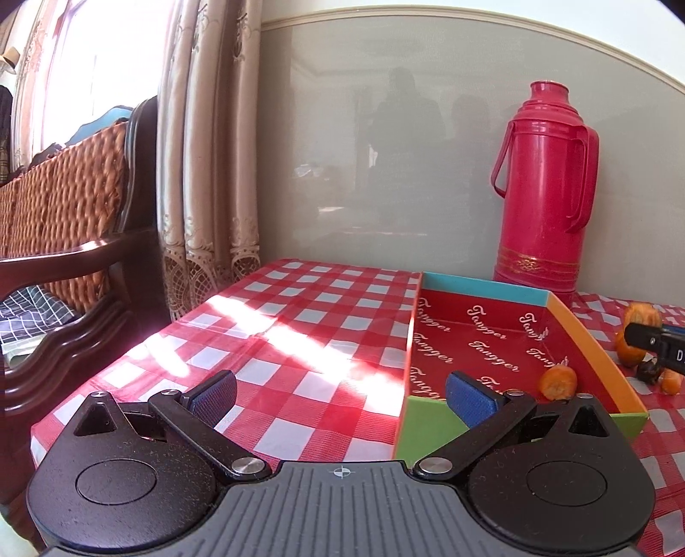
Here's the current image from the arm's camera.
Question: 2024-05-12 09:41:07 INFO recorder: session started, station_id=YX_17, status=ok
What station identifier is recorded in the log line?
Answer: The recorded station identifier is YX_17.

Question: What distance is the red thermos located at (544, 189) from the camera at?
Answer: Close to 37.4 cm.

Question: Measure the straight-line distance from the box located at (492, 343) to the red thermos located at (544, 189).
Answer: ~24.5 cm

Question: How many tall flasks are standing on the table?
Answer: There is one tall flask on the table.

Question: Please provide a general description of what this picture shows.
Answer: The picture shows a black gripper before a table with a checked tablecloth, on which an open multicoloured box and a tall vacuum flask stand, with a wooden-framed seat and curtains to the left.

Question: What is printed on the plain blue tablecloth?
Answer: The tablecloth is not plain blue; it has a red and white checked pattern.

